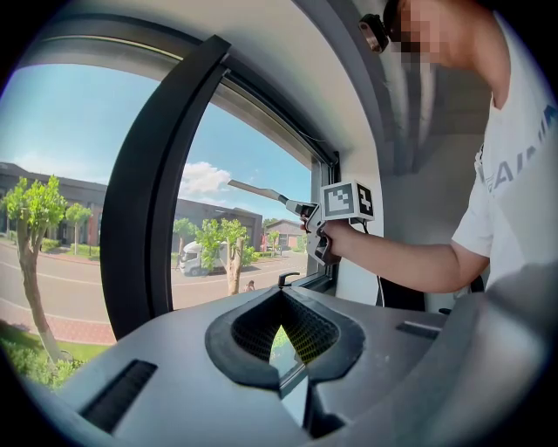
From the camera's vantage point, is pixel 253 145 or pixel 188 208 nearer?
pixel 188 208

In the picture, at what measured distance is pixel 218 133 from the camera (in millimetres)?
368

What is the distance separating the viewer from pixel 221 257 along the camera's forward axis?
0.39 metres

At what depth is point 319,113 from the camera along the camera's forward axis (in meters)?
0.55

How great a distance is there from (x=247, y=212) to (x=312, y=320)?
0.45 metres

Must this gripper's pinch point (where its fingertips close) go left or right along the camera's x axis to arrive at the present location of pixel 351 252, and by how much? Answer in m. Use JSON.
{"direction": "right", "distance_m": 0.130}

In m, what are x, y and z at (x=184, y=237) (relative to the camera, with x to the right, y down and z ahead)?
(-0.253, 0.040, 0.303)

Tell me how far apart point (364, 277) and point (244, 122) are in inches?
39.10

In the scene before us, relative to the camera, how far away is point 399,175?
111.2 cm

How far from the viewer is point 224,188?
0.40m

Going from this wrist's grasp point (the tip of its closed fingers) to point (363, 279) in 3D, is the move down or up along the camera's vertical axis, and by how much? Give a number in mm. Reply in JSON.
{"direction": "down", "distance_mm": 288}

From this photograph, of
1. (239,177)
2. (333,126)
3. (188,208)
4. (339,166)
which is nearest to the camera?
(188,208)

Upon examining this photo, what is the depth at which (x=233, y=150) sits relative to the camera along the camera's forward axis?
1.377 ft

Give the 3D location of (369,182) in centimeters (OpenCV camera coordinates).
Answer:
(55.4, -25.4, 71.5)

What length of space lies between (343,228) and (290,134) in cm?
62.5

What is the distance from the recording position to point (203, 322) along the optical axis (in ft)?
0.17

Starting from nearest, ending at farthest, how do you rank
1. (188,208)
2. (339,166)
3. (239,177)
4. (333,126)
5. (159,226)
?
(159,226) → (188,208) → (239,177) → (333,126) → (339,166)

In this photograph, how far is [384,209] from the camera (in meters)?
0.70

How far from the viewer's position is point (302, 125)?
53.9cm

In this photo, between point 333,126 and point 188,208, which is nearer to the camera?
point 188,208

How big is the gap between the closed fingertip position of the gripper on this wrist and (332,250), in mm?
178

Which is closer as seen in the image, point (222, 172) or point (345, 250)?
point (345, 250)

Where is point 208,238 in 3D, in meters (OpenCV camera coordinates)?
(-0.212, 0.048, 0.362)

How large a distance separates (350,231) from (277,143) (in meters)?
0.56

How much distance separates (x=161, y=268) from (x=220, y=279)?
21.6 centimetres

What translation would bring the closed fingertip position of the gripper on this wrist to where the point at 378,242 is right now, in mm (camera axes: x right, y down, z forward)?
(181, -16, 108)

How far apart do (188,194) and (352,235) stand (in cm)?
40.7
